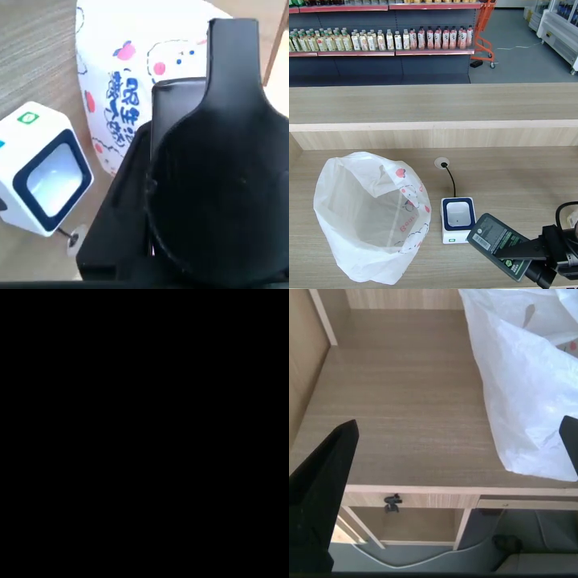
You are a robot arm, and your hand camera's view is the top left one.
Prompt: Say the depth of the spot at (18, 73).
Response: 28.4 cm

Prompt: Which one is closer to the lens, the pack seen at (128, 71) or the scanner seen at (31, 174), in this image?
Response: the scanner

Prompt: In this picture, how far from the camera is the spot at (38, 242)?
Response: 39.7 cm

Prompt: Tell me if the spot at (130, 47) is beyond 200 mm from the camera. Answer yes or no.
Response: yes

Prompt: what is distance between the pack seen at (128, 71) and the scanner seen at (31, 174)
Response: 14.7 cm

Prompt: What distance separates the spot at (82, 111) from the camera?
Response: 39.7 cm

